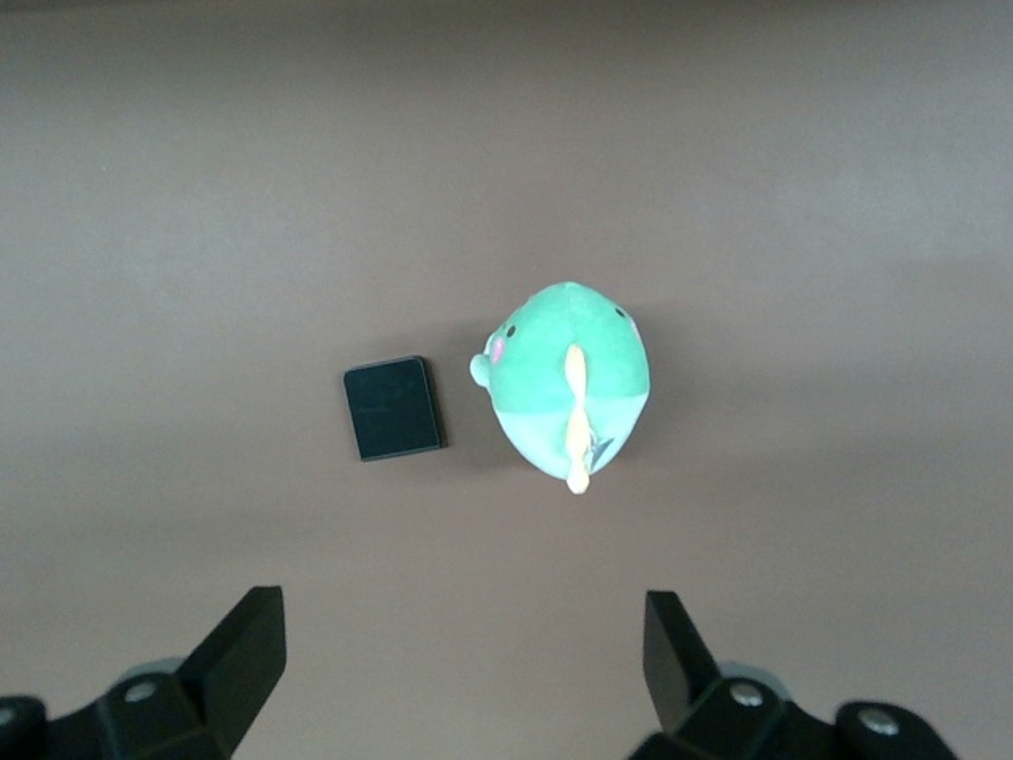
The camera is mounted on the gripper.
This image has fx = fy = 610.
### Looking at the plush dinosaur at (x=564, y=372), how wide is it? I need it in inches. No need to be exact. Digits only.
4

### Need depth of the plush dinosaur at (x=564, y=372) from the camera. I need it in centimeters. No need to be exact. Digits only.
36

